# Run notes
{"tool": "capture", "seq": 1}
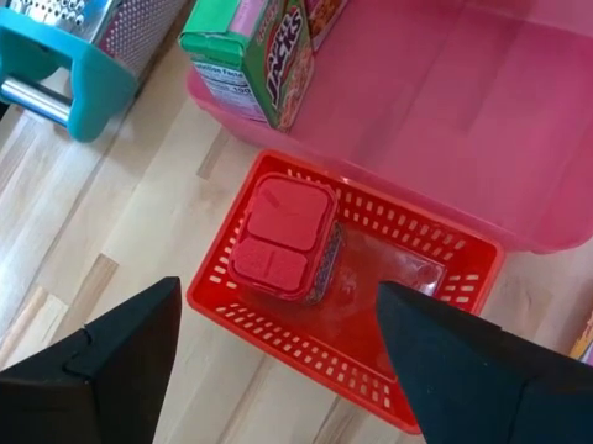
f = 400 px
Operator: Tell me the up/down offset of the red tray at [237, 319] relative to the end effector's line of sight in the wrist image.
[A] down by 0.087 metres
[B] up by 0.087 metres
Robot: A
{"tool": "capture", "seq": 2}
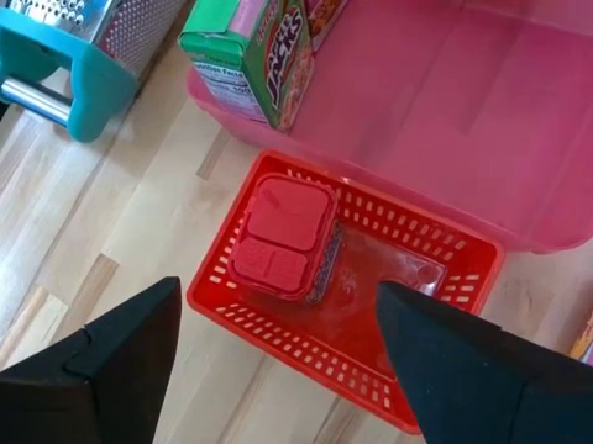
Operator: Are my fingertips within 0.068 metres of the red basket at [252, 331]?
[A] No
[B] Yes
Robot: A
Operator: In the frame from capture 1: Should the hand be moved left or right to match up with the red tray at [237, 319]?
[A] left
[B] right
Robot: A
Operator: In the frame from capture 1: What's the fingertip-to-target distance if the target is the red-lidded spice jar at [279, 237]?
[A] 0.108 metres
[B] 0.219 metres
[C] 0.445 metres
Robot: A
